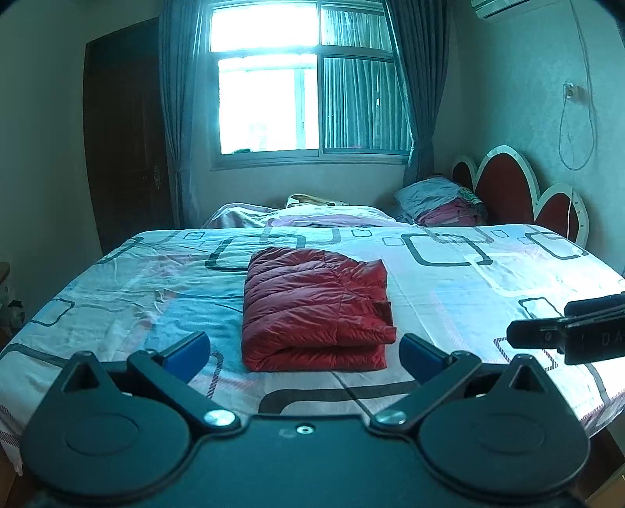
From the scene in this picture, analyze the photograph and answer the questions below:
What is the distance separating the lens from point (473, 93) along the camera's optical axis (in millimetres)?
1709

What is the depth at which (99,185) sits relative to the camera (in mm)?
1994

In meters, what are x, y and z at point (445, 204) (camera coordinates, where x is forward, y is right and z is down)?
(1.641, 0.866, -0.387)

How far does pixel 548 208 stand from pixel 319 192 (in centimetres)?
163.8

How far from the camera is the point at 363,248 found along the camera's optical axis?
0.72m

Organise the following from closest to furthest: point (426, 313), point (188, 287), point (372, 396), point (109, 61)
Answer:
point (372, 396), point (426, 313), point (188, 287), point (109, 61)

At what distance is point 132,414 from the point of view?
2.12 inches

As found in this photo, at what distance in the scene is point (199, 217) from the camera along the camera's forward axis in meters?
2.15

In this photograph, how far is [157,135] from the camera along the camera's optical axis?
6.160 feet

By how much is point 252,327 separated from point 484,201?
1.99 m

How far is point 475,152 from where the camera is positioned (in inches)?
72.74

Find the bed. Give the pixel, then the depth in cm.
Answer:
[488, 281], 53.5 cm

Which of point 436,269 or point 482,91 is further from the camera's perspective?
point 482,91

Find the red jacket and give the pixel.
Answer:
[316, 309]

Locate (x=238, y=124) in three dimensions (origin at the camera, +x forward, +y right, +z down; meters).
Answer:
(2.079, -0.551, -1.133)

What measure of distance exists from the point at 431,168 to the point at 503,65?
41.95 inches

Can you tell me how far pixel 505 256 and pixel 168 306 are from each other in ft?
2.82

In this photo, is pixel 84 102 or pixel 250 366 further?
pixel 84 102

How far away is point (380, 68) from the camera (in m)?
1.92
